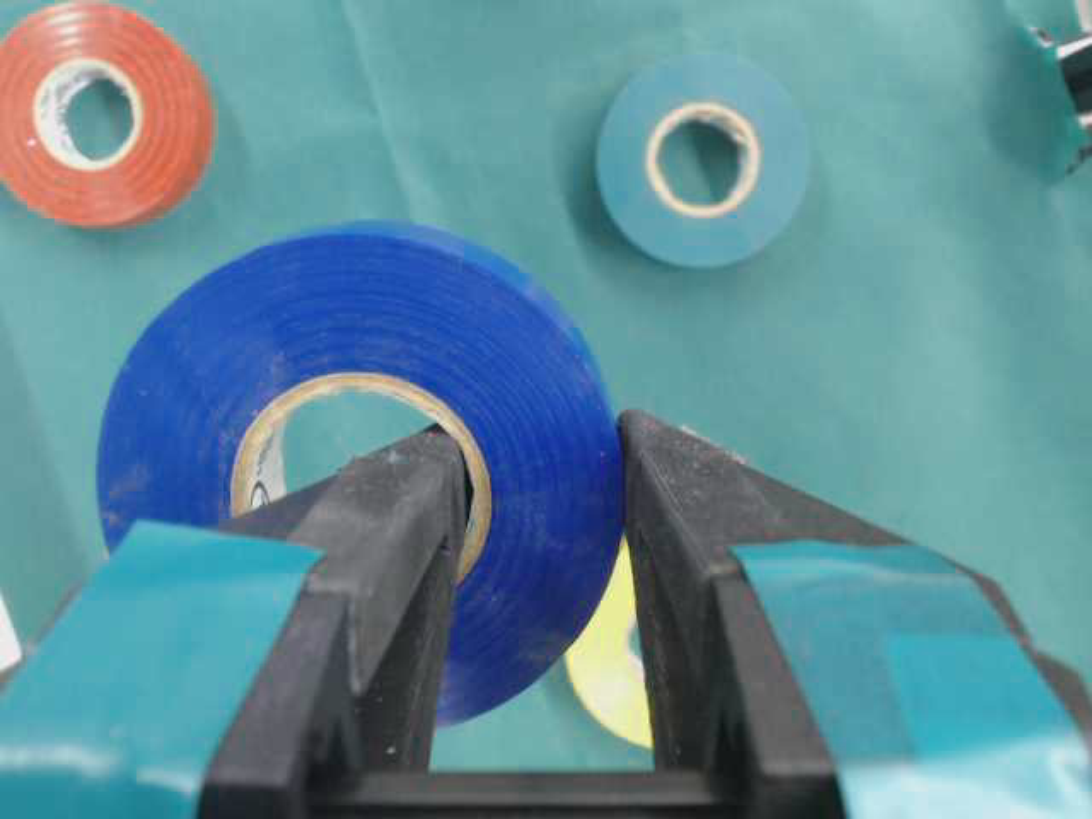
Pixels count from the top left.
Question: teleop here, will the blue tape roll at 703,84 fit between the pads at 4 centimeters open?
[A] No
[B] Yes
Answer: [A] No

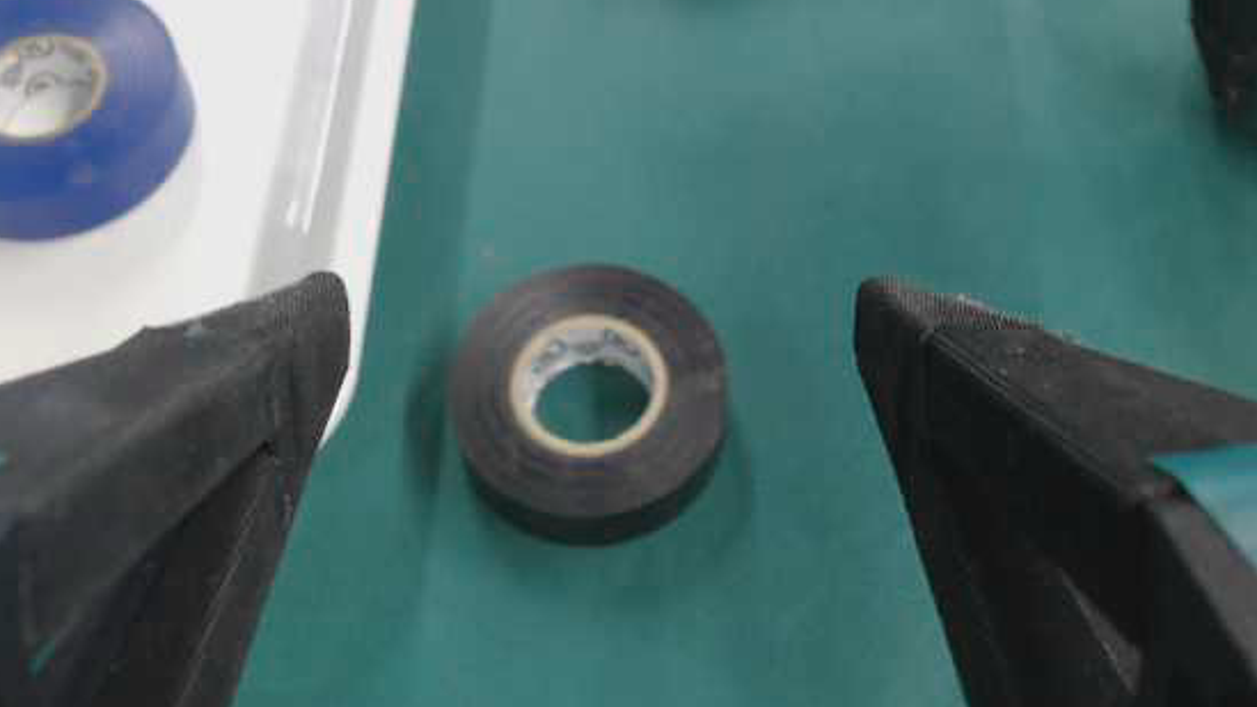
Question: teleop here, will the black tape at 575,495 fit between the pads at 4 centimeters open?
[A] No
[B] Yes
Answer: [A] No

